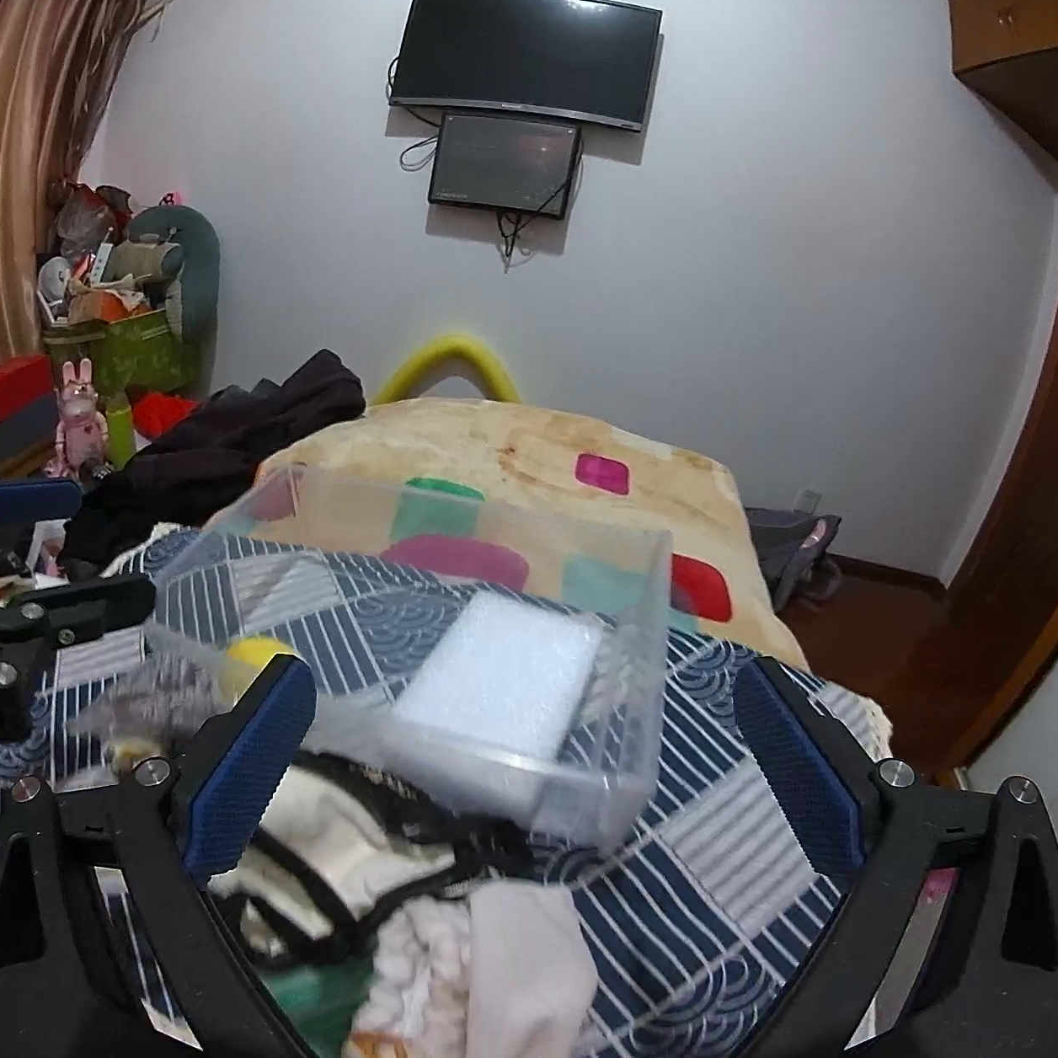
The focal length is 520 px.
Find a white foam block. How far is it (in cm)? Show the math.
Location: (504, 675)
Opposite edges: (430, 652), (581, 697)
Size in pixels = sqrt((581 - 430)^2 + (697 - 652)^2) = 158 px
Actual size ≈ 8.0 cm
Distance = focal length * actual size / size in pixels = 520 * 8.0 / 158 = 26.3 cm
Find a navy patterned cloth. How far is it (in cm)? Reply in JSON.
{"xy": [706, 911], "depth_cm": 17.6}
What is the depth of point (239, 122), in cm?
116.6
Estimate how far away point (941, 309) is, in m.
1.23
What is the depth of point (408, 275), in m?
1.44
